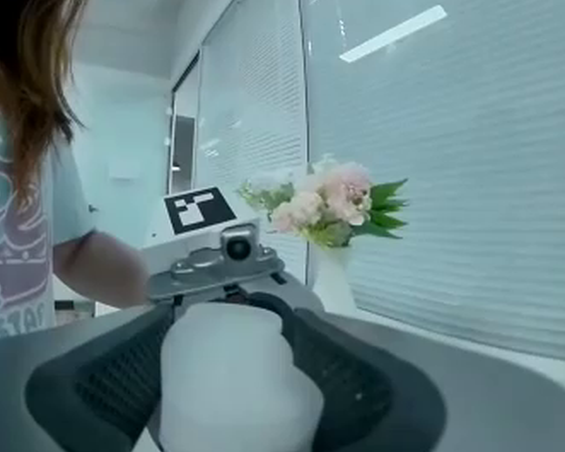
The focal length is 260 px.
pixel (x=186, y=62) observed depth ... 73.0 inches
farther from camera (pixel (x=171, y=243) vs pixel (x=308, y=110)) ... Pixel (x=308, y=110)
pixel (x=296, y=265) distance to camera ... 34.1 inches
